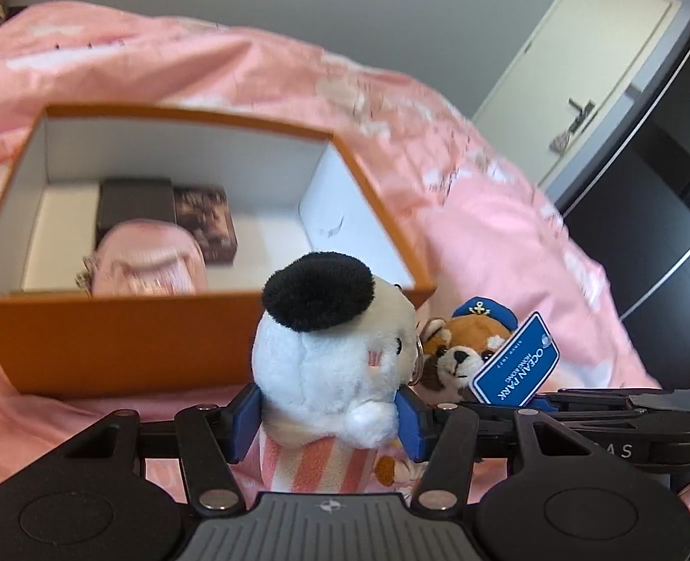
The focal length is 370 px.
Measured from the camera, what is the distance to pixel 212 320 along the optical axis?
19.0 cm

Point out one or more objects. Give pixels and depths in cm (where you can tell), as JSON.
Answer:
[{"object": "open orange box", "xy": [129, 337], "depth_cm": 17.3}, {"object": "pink pouch", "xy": [149, 263], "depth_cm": 23.4}, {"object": "black cabinet", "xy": [668, 168]}]

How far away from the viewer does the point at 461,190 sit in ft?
2.250

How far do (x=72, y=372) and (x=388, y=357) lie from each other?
0.187 meters

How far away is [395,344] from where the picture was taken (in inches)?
4.93

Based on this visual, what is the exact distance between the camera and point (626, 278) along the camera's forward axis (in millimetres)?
1623

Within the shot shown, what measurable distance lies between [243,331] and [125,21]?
2.919 feet

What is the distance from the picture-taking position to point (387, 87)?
1130 millimetres

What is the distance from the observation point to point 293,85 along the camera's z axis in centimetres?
55.3

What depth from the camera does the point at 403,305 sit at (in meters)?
0.134

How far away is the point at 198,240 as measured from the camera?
0.317m

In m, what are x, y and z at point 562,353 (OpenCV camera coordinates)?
(0.241, 0.077, 0.356)

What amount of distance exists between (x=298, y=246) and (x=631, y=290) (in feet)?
6.583

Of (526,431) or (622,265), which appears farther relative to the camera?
(622,265)

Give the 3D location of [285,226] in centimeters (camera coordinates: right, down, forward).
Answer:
(-6.7, -6.1, 41.5)

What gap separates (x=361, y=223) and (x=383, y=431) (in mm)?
248

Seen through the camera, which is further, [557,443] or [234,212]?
[234,212]

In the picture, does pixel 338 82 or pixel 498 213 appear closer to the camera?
pixel 498 213
